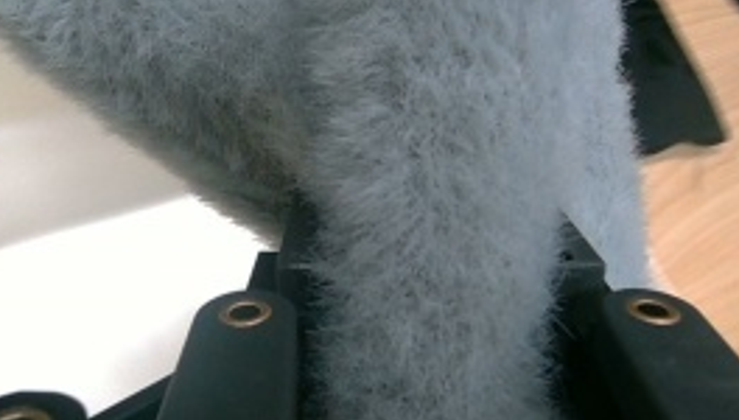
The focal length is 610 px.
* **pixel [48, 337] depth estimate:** 23.4 centimeters.
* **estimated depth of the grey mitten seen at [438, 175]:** 8.1 centimeters.
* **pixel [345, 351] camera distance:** 8.0 centimeters.
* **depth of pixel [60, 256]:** 24.8 centimeters.
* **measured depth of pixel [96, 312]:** 24.3 centimeters.
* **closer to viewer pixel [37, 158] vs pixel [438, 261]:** Pixel [438, 261].
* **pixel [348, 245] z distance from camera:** 8.2 centimeters.
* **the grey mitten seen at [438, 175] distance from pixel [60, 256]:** 21.7 centimeters.
